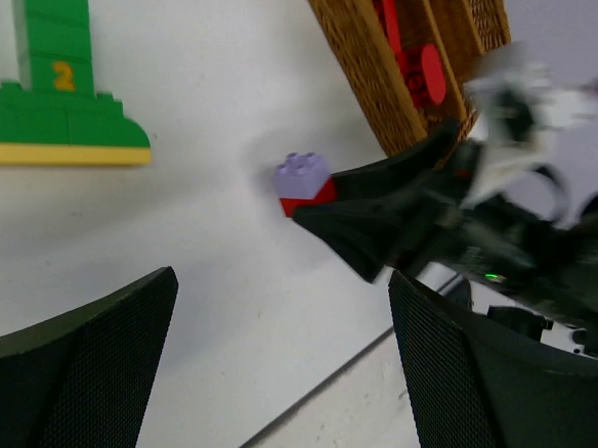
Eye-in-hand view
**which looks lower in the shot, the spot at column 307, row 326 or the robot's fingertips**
The spot at column 307, row 326.

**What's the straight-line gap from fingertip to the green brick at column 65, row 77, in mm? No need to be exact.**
172 mm.

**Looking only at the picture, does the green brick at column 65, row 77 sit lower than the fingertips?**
No.

